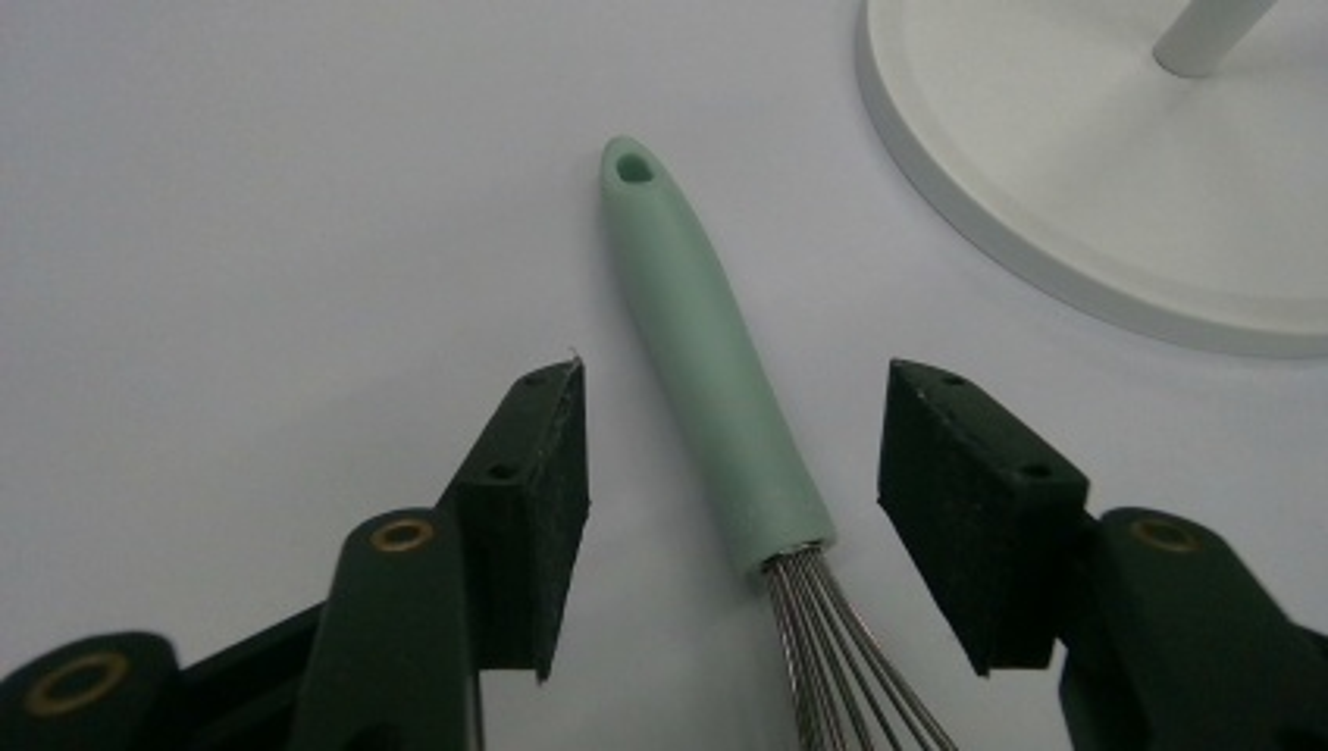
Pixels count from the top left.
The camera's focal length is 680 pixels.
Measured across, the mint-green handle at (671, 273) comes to 2 centimetres.
